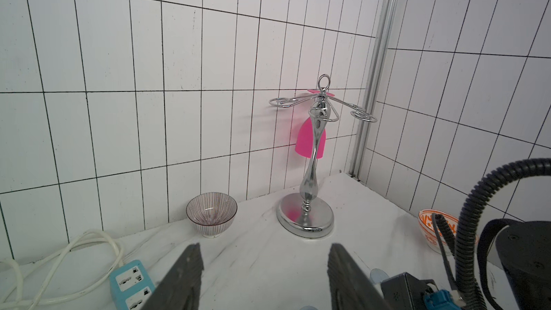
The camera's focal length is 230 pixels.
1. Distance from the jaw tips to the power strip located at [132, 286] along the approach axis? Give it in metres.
0.15 metres.
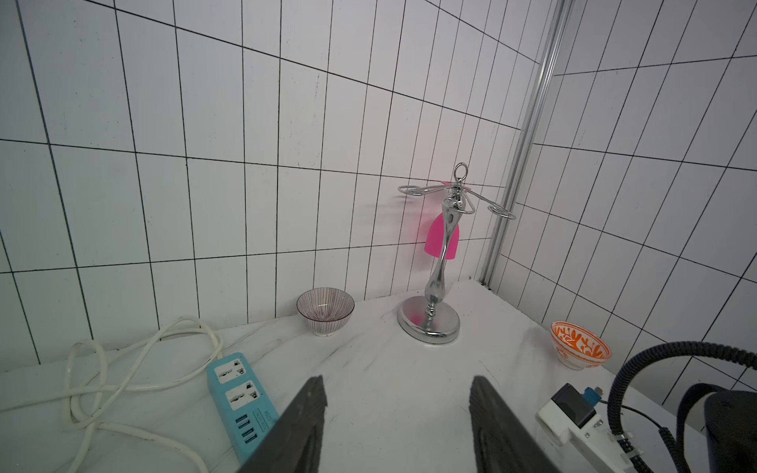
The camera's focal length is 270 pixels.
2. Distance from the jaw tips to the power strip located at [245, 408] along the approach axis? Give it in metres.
0.15 metres.
